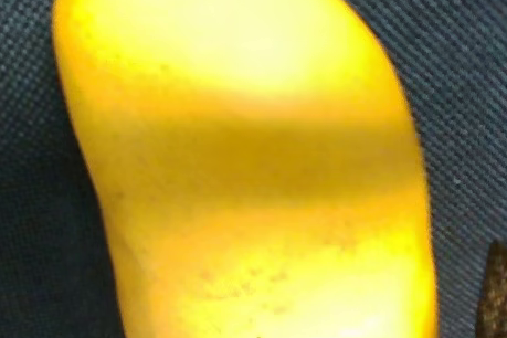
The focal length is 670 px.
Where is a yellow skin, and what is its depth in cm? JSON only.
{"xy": [241, 117], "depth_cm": 9.9}
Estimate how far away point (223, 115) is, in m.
0.099
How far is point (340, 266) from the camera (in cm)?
10.5
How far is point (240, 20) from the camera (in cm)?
9.9
